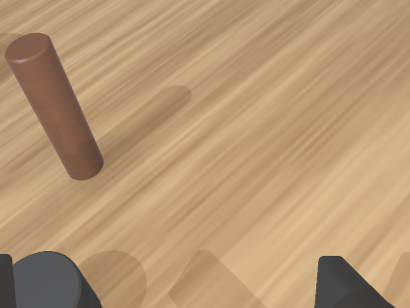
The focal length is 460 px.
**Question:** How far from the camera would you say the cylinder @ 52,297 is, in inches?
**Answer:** That's 5.6 inches.

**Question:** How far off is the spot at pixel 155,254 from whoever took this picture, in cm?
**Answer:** Close to 17.9 centimetres.

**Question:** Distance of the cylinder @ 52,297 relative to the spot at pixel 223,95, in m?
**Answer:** I'd say 0.132 metres.

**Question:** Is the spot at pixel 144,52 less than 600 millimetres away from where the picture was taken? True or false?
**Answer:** True

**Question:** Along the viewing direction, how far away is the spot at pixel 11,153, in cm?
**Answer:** Roughly 22.7 centimetres from the viewpoint.

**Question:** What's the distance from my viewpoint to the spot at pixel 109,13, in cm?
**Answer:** About 30.6 centimetres from the camera.

